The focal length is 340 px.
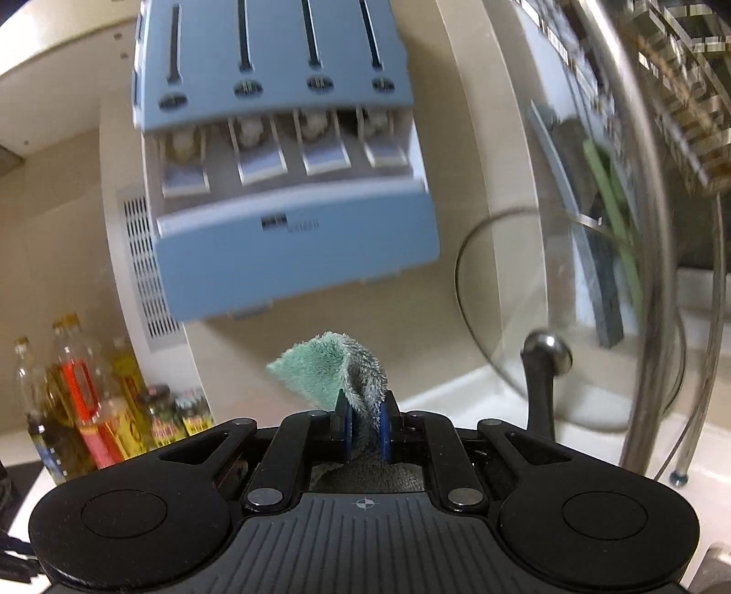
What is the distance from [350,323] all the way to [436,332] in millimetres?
138

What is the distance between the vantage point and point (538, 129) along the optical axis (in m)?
0.389

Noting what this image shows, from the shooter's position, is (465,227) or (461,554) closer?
(461,554)

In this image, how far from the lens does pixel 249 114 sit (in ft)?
0.950

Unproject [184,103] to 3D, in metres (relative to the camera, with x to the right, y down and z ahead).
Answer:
(-0.175, -0.209, 0.254)

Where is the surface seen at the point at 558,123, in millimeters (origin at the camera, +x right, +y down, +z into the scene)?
(274, -270, 365)

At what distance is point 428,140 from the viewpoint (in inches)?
17.73

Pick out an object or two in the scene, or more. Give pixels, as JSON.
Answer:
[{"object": "glass pot lid", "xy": [511, 329]}, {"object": "cloth", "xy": [340, 370]}]

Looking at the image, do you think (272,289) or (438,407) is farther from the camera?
(438,407)

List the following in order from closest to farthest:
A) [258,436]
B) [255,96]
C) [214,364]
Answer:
[258,436], [255,96], [214,364]

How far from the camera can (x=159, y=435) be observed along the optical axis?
0.495 meters

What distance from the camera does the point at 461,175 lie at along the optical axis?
47.9 cm

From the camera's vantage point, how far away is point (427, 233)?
15.21 inches

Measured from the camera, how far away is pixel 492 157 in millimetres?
468

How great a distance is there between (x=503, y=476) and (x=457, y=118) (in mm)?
544

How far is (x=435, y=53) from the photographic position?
43.5cm

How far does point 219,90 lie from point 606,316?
540 mm

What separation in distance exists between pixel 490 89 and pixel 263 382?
0.542 metres
